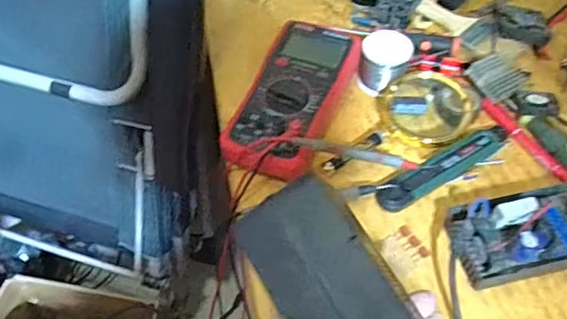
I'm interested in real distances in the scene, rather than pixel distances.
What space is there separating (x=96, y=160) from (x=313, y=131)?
0.37 meters

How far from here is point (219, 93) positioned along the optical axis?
60.8cm

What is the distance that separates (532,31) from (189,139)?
0.41 meters

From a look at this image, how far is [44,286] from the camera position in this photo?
0.86 metres

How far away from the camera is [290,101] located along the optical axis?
0.54m

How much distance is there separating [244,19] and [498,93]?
31.4 cm

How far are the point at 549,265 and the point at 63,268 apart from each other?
856mm

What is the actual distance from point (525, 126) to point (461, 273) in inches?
7.31

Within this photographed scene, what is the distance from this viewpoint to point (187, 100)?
604 millimetres

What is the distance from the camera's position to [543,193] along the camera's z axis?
1.596 ft

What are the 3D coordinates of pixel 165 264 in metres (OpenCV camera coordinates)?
(-0.177, 0.157, 0.808)

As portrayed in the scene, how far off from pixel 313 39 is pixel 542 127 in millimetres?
250

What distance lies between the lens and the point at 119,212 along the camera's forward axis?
2.495ft

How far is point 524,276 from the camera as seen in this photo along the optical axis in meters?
0.45

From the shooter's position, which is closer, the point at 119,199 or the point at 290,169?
the point at 290,169

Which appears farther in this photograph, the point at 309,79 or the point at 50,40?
the point at 50,40

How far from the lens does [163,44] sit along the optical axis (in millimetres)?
573

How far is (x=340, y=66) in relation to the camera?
55.7 cm

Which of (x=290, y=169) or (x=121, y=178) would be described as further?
(x=121, y=178)

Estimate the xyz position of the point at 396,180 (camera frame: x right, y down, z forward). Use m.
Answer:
(0.107, 0.020, 0.513)

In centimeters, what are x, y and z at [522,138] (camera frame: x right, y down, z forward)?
(24.4, -2.2, 55.3)

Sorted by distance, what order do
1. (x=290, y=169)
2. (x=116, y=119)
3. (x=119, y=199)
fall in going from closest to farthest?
(x=290, y=169), (x=116, y=119), (x=119, y=199)

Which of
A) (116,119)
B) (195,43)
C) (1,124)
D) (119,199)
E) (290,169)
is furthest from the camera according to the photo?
(1,124)
